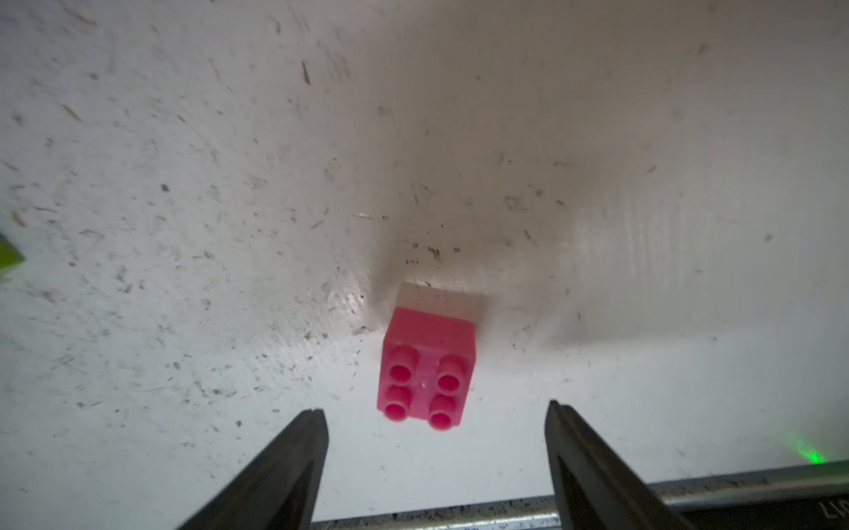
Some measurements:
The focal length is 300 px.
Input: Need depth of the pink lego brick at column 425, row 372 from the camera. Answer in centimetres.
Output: 10.4 cm.
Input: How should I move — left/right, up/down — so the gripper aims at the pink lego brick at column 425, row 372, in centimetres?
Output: Left 0.3 cm, then up 0.8 cm.
